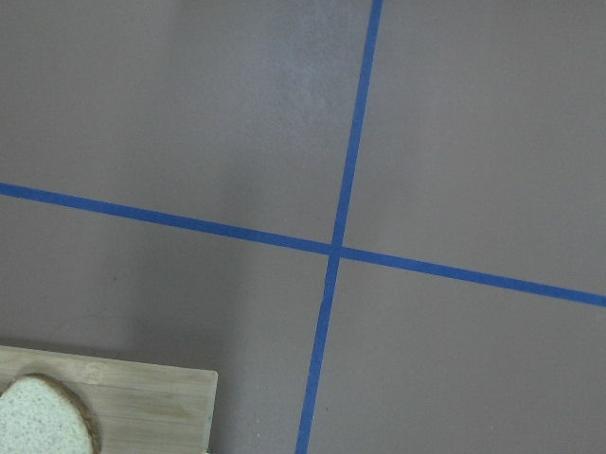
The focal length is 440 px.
Prompt: From this vantage point, how far off is pixel (x=269, y=228)? Roughly is fine.
Response: 40cm, roughly.

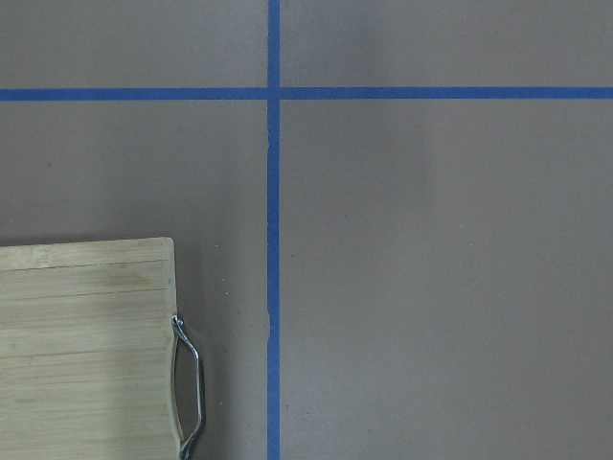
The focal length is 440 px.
Prompt: From this vantage point, how far off is pixel (x=393, y=17)? Roughly is fine.
Response: 38cm, roughly.

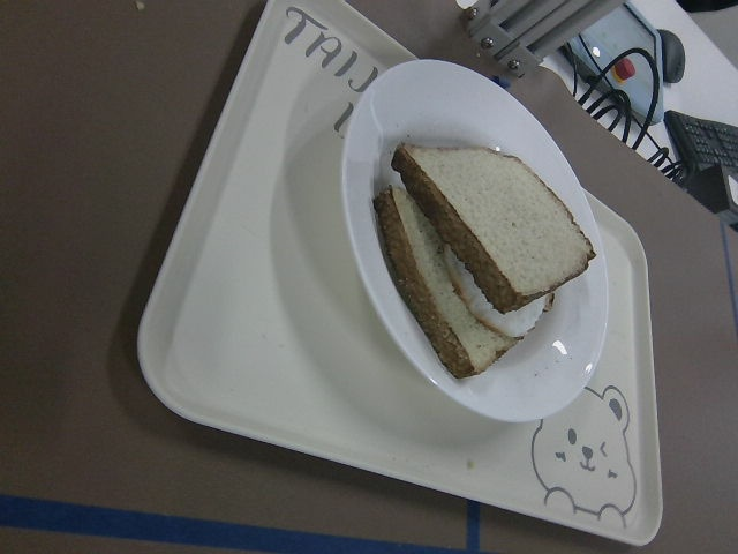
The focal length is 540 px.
Prompt: From this vantage point, how far off is pixel (x=536, y=184)? Roughly is fine.
Response: 36cm, roughly.

